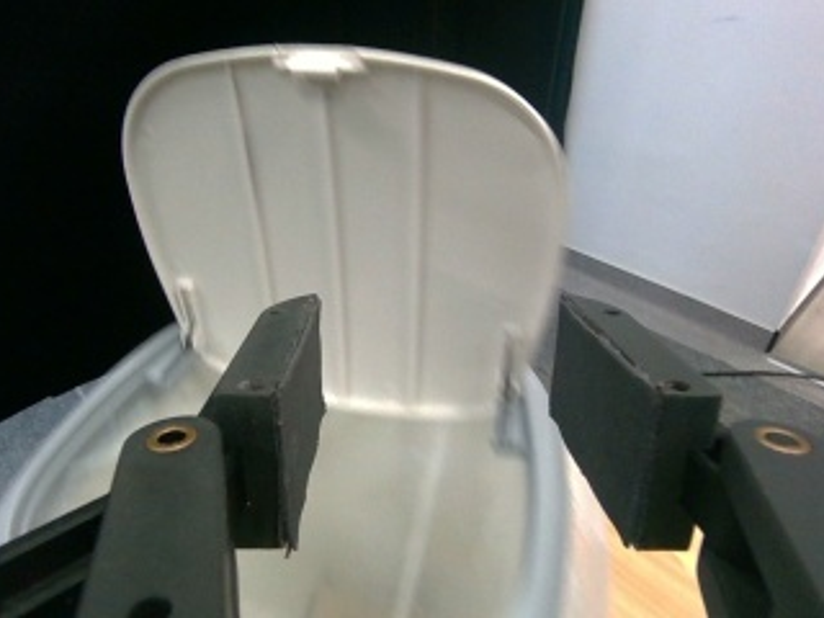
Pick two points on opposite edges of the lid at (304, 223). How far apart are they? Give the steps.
Actual size ≈ 16.6 cm
Opposite edges: (137, 208), (560, 248)
Size in pixels = √((560 − 137)² + (248 − 208)²) = 425 px
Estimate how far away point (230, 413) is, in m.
0.072
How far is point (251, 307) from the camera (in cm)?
24.5
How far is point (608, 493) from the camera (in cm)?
8.3
